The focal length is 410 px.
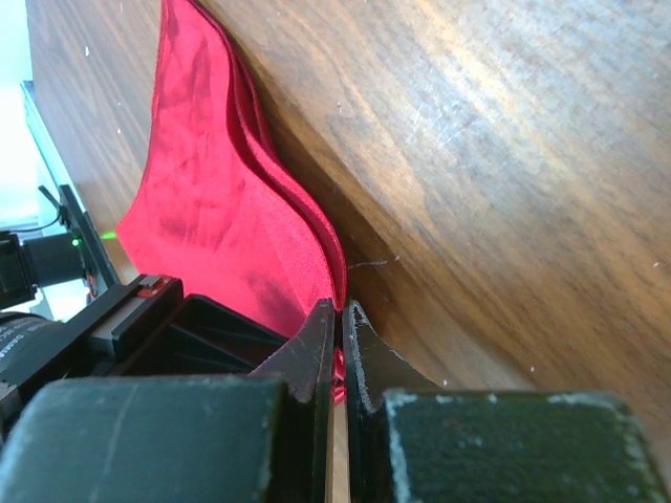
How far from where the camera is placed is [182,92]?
24.7 cm

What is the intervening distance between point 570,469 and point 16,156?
898 millimetres

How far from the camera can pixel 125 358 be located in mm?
157

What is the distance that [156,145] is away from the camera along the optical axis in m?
0.291

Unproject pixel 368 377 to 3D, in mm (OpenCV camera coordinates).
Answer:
(5, 23, 80)

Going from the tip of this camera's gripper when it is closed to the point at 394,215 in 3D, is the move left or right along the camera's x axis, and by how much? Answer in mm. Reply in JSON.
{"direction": "right", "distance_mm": 21}

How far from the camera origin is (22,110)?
64.1 cm

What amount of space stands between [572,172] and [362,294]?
0.326 ft

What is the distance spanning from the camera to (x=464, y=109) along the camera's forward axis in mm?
129

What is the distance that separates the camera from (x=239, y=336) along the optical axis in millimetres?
196

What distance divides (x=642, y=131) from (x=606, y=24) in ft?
0.089

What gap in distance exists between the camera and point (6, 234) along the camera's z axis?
1.538 ft

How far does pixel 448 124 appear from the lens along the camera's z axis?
0.134 metres

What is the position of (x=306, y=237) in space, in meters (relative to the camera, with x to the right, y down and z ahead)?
(-0.016, -0.009, 0.182)

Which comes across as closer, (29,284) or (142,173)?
(142,173)

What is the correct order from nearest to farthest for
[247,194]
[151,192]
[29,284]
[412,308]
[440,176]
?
[440,176]
[412,308]
[247,194]
[151,192]
[29,284]

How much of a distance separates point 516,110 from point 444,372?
98 mm

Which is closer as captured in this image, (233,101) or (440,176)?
(440,176)

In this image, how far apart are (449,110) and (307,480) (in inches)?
4.52

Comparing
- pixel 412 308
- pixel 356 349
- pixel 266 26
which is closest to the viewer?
pixel 356 349

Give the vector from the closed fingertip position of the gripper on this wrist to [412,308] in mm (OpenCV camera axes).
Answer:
(29, 2, 15)

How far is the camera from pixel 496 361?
5.61 inches

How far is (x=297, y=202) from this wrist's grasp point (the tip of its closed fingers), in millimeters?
60

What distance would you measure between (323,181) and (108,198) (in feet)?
1.174

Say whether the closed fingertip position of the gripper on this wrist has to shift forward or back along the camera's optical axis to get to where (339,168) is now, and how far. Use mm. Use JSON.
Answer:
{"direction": "forward", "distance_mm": 26}

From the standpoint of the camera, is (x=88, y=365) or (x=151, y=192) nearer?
(x=88, y=365)

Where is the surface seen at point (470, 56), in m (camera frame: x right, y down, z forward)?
(0.038, -0.061, 0.123)
